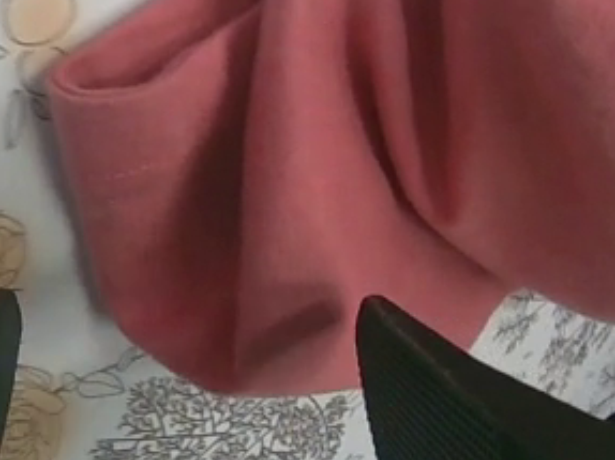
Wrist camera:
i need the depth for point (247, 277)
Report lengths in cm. 15.8 cm
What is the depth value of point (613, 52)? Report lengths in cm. 14.7 cm
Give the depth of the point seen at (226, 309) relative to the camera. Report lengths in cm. 16.5 cm
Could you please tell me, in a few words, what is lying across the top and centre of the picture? A folded reddish-pink cloth
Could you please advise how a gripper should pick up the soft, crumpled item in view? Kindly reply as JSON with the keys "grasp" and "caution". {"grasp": "pinch a raised fold between the fingers and lift gently", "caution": "avoid also catching the patterned surface underneath"}
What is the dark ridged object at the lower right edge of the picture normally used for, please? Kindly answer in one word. Gripping
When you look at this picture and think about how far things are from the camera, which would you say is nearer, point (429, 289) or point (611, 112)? point (611, 112)
